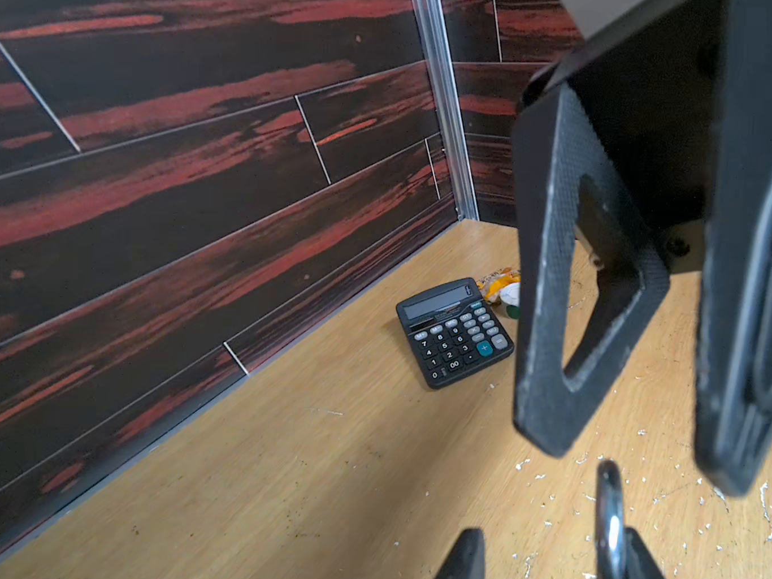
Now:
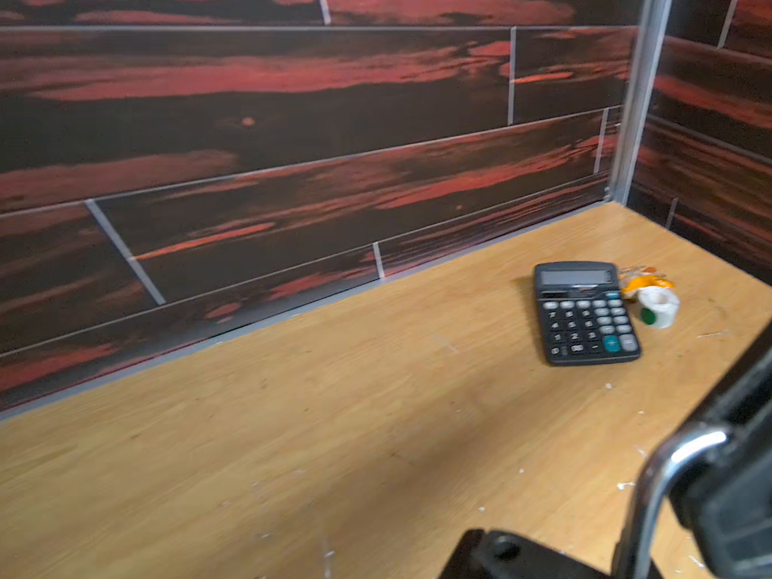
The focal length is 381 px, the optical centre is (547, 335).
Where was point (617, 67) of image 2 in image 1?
[421, 99]
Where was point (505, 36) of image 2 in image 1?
[290, 106]
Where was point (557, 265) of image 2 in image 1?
[417, 297]
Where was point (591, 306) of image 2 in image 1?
[459, 322]
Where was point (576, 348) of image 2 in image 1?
[453, 365]
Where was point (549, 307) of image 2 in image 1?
[420, 338]
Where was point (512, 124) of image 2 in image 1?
[332, 183]
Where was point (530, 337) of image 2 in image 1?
[411, 371]
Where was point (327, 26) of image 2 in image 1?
[79, 153]
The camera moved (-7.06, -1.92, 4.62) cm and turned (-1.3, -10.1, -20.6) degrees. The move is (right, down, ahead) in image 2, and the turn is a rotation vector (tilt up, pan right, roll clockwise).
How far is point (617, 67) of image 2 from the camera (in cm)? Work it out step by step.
Same point in image 1: (421, 99)
Lens distortion: small, but non-square pixels can throw off triangulation
Depth by eye ≈ 65.8 cm
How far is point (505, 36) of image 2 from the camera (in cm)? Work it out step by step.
Same point in image 1: (290, 106)
Lens distortion: small, but non-square pixels can throw off triangulation
Depth by eye ≈ 49.0 cm
